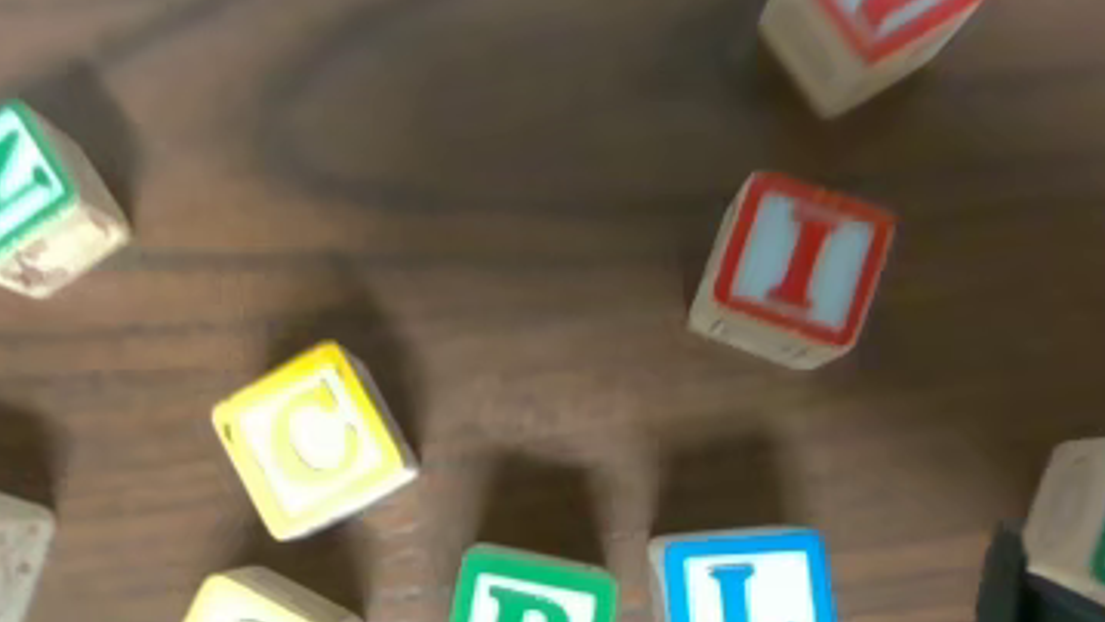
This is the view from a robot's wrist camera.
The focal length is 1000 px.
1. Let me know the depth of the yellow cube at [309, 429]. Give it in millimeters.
201 millimeters
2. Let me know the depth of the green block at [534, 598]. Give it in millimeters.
191 millimeters
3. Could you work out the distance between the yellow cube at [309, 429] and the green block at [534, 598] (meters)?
0.055 meters
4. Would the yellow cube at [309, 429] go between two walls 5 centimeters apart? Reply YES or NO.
YES
